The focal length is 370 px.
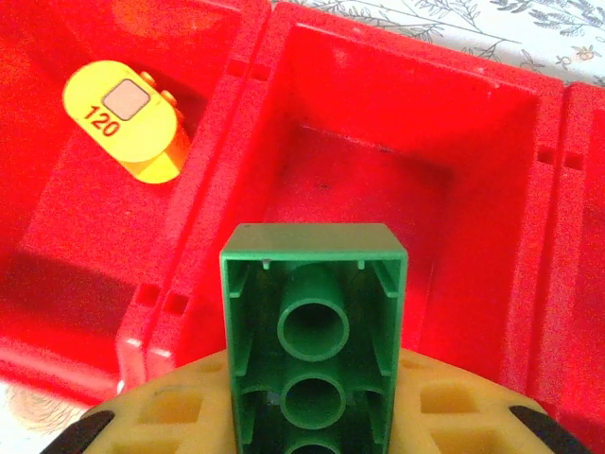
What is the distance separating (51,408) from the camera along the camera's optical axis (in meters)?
0.18

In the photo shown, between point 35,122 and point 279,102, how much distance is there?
0.417 feet

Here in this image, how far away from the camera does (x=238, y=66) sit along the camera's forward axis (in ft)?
0.46

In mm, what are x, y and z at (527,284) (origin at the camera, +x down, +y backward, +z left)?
(20, -125, -76)

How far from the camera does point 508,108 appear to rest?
0.502 feet

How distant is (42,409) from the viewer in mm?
182

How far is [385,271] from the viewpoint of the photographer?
6.6 cm

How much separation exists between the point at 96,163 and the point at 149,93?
0.183ft

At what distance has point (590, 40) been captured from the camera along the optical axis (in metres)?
0.24

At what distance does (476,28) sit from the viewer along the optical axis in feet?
0.79

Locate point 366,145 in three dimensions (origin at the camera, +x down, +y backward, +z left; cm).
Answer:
(-4.7, -21.4, -3.5)

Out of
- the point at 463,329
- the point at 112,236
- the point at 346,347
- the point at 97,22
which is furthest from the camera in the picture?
the point at 112,236

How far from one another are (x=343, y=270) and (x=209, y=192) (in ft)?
0.23

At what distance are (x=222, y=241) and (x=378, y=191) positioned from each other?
10.7cm

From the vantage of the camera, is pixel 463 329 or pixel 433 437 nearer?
pixel 433 437

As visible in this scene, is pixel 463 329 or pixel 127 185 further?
pixel 127 185

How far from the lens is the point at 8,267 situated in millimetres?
192

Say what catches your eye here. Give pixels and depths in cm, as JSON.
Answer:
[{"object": "green brick", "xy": [315, 326], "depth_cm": 7.1}]
